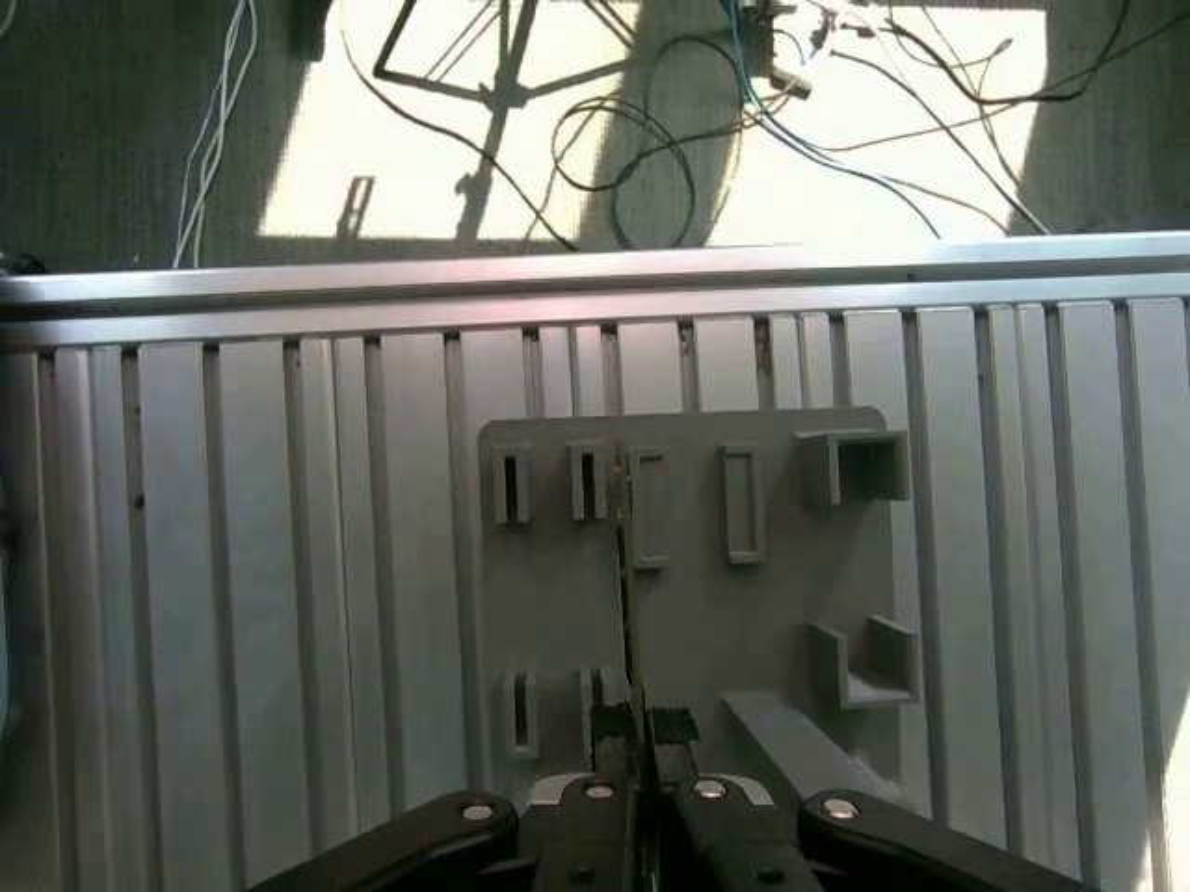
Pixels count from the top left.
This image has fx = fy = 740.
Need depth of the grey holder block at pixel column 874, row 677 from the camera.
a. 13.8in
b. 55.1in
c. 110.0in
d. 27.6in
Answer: a. 13.8in
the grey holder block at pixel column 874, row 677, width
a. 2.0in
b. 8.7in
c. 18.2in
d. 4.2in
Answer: a. 2.0in
